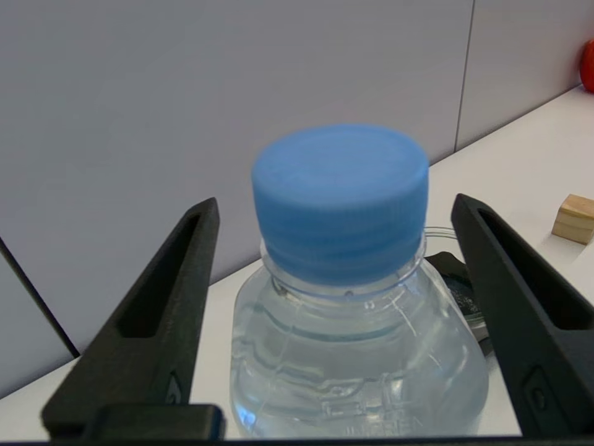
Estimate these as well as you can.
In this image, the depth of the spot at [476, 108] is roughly 17 inches.
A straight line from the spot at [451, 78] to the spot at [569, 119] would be 8 inches long.
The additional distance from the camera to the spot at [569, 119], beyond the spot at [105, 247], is 9 inches.
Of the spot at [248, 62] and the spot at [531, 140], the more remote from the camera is the spot at [531, 140].
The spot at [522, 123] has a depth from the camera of 19 inches.
